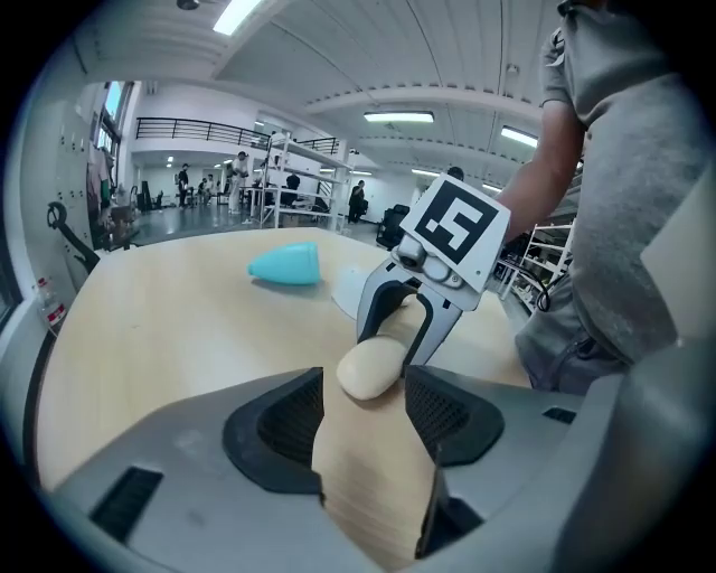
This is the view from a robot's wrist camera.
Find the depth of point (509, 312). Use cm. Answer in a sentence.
Point (509, 312) has a depth from the camera of 260.5 cm.

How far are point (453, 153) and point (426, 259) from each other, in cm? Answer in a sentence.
The actual distance between point (453, 153) and point (426, 259) is close to 489.5 cm.

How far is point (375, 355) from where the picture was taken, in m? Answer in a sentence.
In camera coordinates, point (375, 355) has a depth of 0.176 m.

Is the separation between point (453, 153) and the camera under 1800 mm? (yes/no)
no

